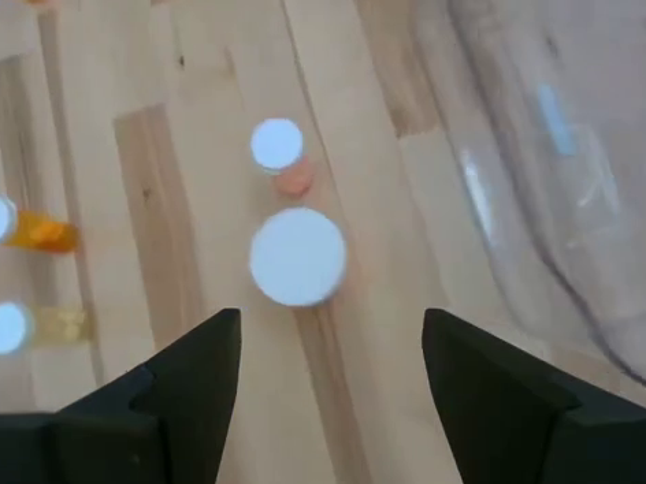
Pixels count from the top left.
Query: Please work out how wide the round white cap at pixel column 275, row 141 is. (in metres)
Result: 0.026m
